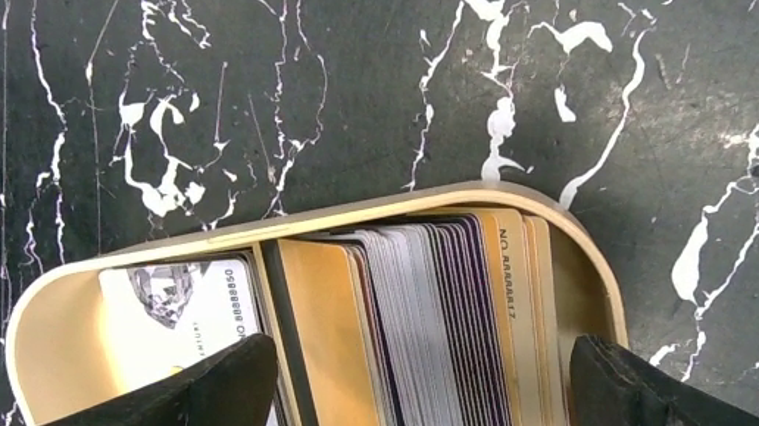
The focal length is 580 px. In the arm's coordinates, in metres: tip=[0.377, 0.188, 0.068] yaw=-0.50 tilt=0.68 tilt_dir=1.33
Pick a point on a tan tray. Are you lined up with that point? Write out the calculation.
Tan tray: at (56, 354)
Where the gripper would land if it went straight down: (430, 331)
Error right in the image ≈ -0.128 m
Error up in the image ≈ -0.019 m
Image right, in the arm's axes = (cos(yaw), sin(yaw)) = (cos(-0.50), sin(-0.50)) = (0.878, -0.479)
Image up, in the arm's axes = (-sin(yaw), cos(yaw)) = (0.479, 0.878)
Move = error right × image right + error up × image up = -0.128 × (0.878, -0.479) + (-0.019) × (0.479, 0.878) = (-0.121, 0.045) m
New position = tip + move = (0.377, 0.188) + (-0.121, 0.045) = (0.256, 0.233) m
Distance to move = √((-0.121)² + 0.045²) = 0.129 m
Lined up (within 0.02 m)? 0.129 ≥ 0.02, so no
